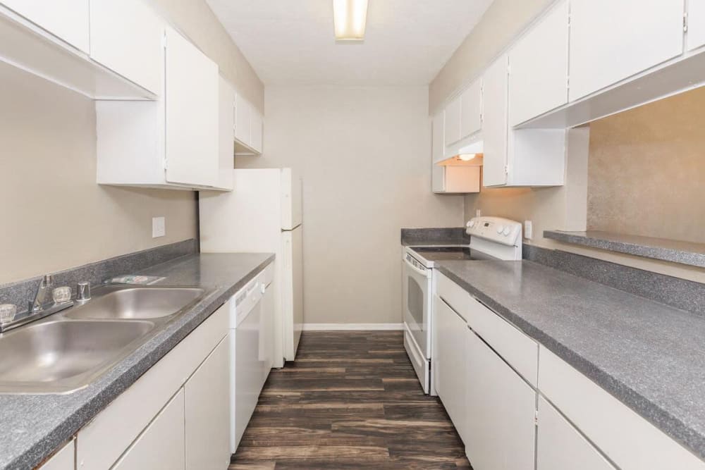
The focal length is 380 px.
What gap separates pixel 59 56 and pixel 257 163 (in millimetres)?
2576

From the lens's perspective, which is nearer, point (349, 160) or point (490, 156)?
point (490, 156)

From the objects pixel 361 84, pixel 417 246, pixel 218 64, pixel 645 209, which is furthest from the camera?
pixel 361 84

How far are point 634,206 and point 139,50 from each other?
7.84 feet

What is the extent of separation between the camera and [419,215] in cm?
383

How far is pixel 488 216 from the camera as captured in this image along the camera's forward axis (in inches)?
115

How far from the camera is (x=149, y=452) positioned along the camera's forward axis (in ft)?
3.31

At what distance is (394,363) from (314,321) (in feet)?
3.62

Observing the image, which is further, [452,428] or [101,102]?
[452,428]

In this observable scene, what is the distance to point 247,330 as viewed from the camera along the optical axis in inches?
81.7

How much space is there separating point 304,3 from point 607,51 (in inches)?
67.6

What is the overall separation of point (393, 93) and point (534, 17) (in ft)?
6.75

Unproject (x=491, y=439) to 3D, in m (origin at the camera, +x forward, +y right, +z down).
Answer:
(1.51, 0.55, 0.81)

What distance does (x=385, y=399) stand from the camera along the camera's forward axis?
8.08 ft

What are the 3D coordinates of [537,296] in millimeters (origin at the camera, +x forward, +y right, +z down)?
(1478, 715, 237)

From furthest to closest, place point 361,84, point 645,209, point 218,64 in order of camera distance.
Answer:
point 361,84 > point 218,64 > point 645,209

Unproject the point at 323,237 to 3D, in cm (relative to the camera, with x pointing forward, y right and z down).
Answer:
(381, -29, 2)

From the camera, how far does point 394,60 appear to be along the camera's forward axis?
3.16 m

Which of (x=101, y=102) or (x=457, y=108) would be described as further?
(x=457, y=108)

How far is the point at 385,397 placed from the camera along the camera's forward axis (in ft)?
8.20

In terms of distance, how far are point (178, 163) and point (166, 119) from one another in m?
0.20

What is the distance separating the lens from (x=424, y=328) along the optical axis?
101 inches

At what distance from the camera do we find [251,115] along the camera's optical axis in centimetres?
319
